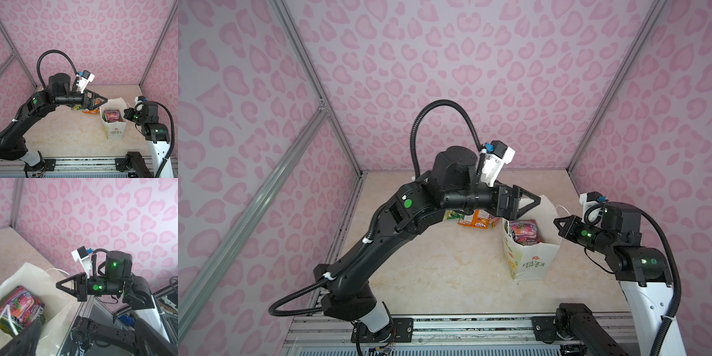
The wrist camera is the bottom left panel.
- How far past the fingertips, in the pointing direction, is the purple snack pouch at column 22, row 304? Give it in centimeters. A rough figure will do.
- 21 centimeters
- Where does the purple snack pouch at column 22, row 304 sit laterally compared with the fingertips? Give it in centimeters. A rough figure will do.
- 23 centimeters left
